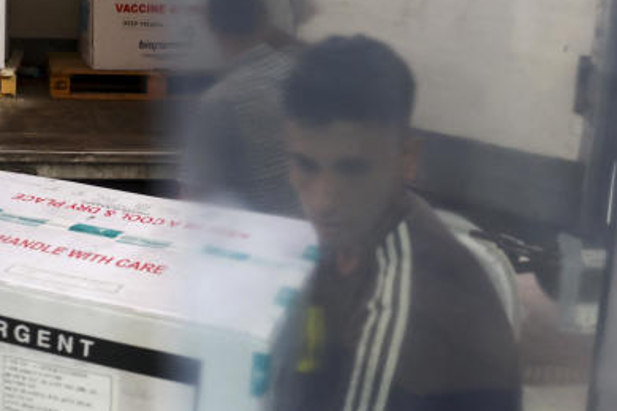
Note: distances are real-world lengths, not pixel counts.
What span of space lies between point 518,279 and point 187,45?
0.87 ft

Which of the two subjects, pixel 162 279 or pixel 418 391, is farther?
pixel 162 279

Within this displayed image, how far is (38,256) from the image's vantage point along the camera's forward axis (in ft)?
3.12

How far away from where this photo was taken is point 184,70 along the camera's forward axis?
0.72 metres

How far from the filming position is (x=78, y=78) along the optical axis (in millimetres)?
5155

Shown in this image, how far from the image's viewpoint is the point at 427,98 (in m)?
0.69

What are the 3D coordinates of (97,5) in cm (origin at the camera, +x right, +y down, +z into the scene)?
(-101, -96, 496)

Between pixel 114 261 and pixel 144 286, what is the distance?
84 millimetres

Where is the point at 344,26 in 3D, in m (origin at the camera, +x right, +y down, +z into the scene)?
(0.02, -0.11, 0.69)

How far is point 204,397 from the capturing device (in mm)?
775

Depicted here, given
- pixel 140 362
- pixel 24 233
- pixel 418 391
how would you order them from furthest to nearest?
pixel 24 233, pixel 140 362, pixel 418 391

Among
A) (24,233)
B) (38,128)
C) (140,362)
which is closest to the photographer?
(140,362)

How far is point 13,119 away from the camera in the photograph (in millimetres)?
4454

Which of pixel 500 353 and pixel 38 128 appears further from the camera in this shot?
pixel 38 128

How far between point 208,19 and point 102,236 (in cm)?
38

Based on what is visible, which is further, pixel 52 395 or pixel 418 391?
pixel 52 395

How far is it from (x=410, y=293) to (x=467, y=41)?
0.16 m

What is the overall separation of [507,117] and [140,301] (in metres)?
0.32

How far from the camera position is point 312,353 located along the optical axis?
70cm

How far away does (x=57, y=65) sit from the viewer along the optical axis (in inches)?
203

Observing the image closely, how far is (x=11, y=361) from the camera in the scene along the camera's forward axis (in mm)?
874

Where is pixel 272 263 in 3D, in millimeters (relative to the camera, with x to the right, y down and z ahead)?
(-25, 40, 724)

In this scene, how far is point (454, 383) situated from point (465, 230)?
0.10 meters
